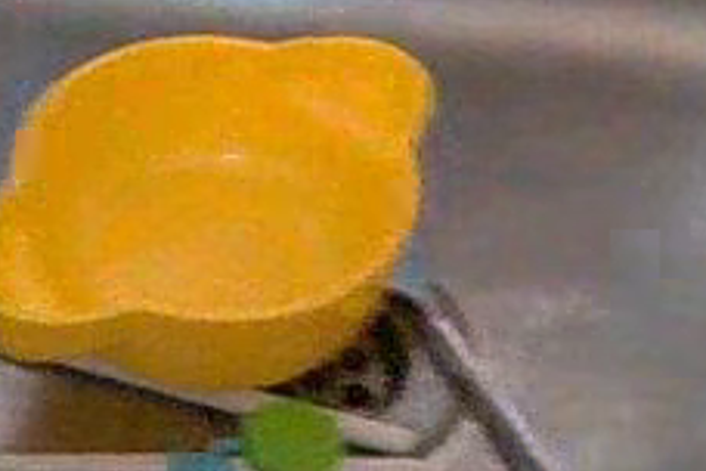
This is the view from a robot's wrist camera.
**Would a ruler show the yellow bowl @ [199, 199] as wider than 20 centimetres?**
no

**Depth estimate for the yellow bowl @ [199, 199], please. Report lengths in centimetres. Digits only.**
34.7

